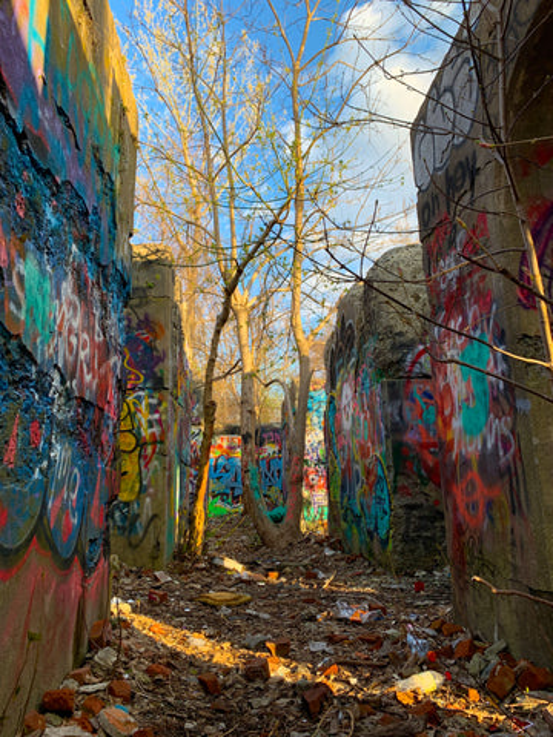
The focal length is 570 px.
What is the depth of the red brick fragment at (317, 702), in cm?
241.5
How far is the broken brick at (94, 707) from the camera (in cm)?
212.9
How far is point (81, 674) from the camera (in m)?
2.383
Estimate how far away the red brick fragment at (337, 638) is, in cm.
349.7
